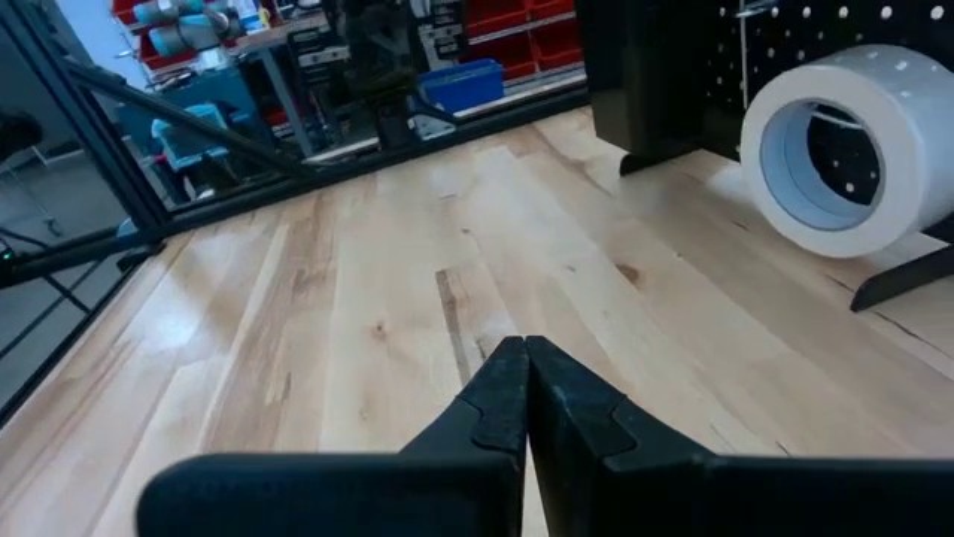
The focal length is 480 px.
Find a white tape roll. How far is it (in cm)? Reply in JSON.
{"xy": [880, 81], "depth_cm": 23.3}
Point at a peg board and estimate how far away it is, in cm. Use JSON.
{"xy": [807, 29], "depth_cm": 29.3}
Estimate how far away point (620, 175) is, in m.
0.483
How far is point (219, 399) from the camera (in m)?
0.342
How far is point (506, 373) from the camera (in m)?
0.083
